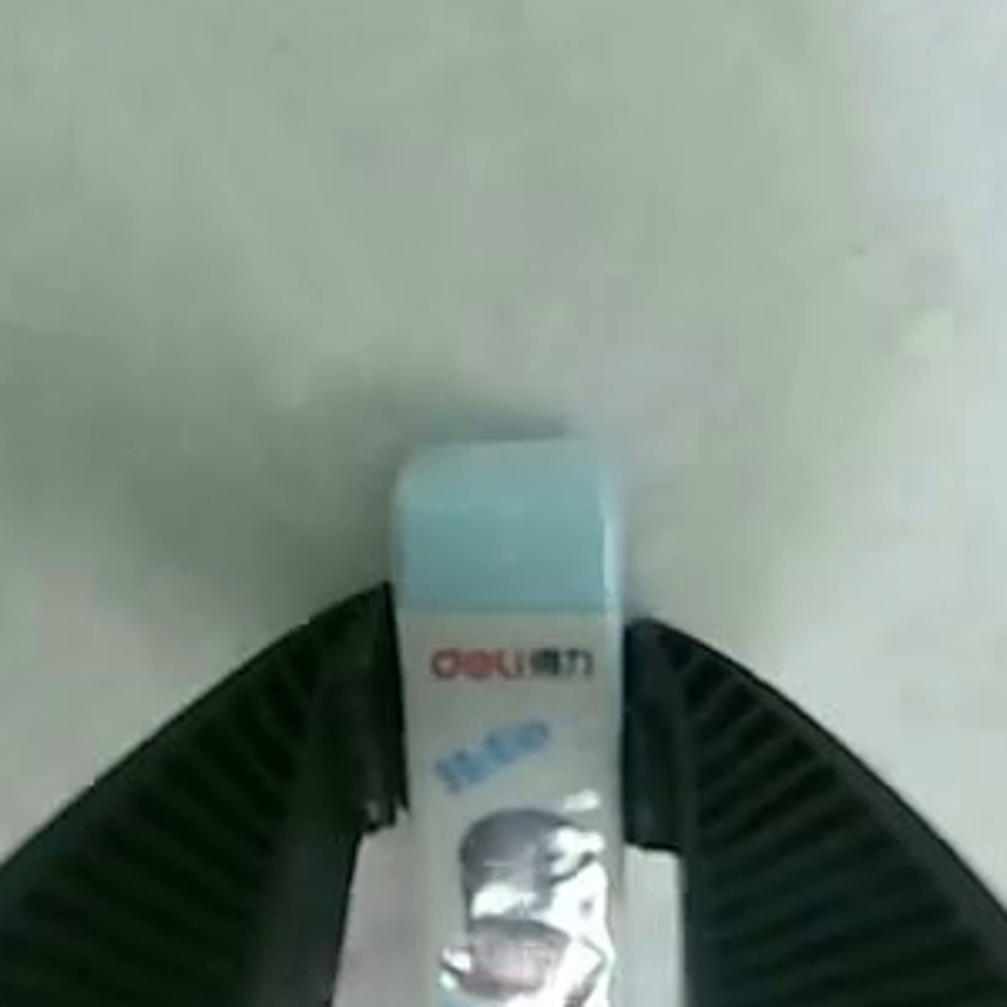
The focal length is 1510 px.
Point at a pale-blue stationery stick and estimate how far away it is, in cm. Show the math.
Pixel: (511, 780)
Edges: (414, 827), (618, 825)
Span in the image = sqrt((618 - 414)^2 + (827 - 825)^2) = 204 px
True span ≈ 1.7 cm
Distance = focal length * true span / span in the image = 1510 * 1.7 / 204 = 12.6 cm
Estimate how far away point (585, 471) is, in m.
0.121
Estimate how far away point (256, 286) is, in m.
0.134
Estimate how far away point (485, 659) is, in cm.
12.1
